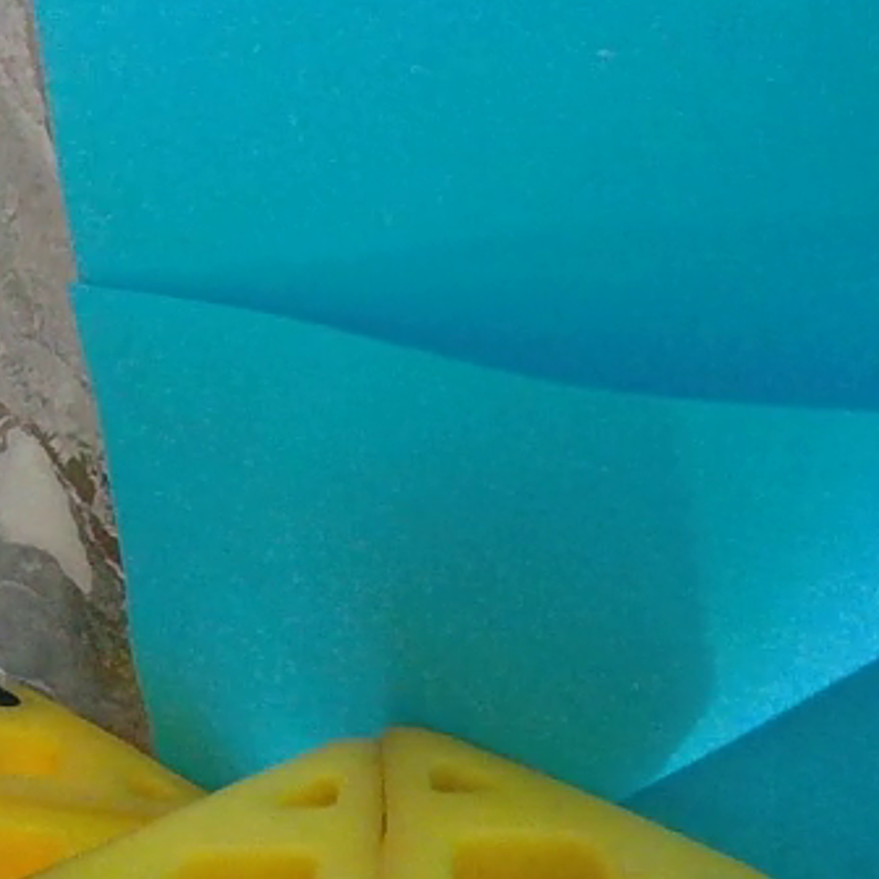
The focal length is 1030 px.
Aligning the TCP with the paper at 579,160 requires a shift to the right.
